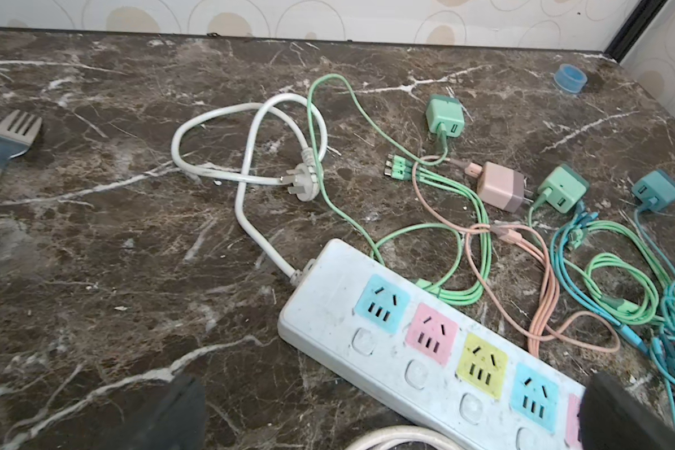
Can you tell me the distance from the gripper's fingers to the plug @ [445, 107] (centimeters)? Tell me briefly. 40.3 cm.
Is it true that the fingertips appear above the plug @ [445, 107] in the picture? No.
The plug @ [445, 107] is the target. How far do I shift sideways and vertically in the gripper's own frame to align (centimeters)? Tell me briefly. It's 7.5 cm right and 4.5 cm down.
